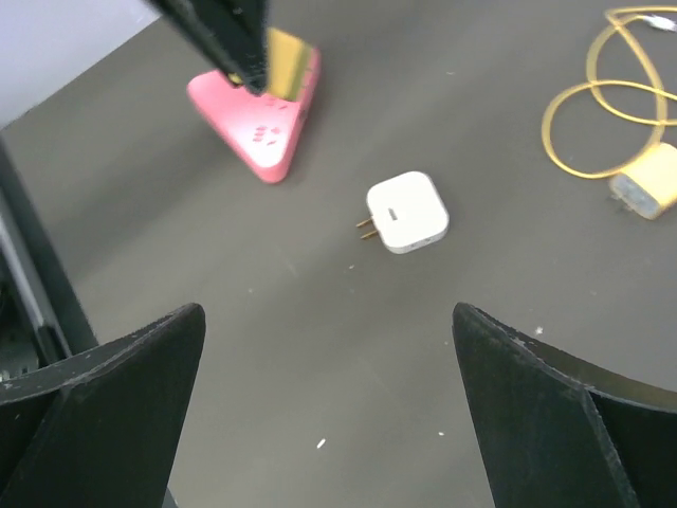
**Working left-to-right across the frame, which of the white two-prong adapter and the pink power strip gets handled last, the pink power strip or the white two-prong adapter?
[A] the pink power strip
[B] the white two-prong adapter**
B

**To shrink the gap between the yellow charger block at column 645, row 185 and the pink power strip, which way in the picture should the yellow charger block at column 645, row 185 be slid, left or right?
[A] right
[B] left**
B

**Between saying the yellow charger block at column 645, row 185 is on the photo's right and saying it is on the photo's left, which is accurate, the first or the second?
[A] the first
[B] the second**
A

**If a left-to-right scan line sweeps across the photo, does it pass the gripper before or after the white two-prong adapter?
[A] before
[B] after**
A

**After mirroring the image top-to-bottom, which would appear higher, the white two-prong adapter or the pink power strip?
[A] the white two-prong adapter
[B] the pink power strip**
A

